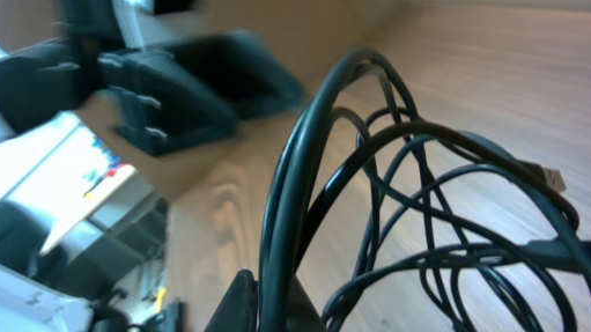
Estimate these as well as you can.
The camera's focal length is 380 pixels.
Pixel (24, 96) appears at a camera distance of 0.28 metres.
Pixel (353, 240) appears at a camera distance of 0.50 metres.
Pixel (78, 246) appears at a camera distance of 2.59 metres.
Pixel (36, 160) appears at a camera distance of 2.36 metres.
